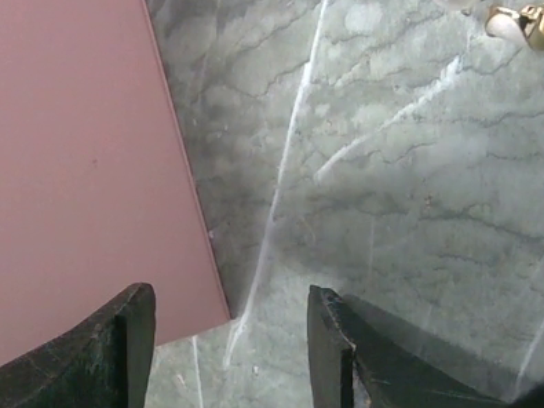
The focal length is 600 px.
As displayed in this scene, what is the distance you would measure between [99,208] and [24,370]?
7.9cm

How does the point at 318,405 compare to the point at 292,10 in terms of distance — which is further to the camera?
the point at 292,10

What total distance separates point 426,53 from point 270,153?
5.3cm

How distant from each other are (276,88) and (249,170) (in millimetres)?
25

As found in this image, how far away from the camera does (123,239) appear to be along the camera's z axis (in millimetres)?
168

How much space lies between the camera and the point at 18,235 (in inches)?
5.91

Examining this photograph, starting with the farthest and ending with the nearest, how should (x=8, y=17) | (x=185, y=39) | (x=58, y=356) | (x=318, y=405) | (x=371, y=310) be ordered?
1. (x=185, y=39)
2. (x=8, y=17)
3. (x=371, y=310)
4. (x=318, y=405)
5. (x=58, y=356)

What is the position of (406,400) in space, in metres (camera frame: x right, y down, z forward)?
(0.017, 0.025, 0.075)

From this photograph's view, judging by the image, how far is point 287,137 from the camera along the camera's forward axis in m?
0.158

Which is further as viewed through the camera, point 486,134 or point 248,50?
point 248,50

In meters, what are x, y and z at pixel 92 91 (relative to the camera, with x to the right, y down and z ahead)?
(-0.053, -0.033, 0.175)

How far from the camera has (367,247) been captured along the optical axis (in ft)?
0.467

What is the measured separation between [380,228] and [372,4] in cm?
4.9

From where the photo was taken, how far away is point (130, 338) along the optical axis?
0.121m

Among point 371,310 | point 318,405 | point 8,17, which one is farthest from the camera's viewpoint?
point 8,17

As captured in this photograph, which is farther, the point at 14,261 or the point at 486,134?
the point at 14,261

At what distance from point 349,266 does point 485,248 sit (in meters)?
0.037

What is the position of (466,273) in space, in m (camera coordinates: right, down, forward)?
(0.040, 0.014, 0.123)

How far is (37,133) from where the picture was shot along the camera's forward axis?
16.1 cm

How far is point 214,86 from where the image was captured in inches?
7.02

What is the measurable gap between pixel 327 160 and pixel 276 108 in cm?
2.2

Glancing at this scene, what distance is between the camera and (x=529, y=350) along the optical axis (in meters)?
0.115

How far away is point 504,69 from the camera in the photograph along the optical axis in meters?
0.113
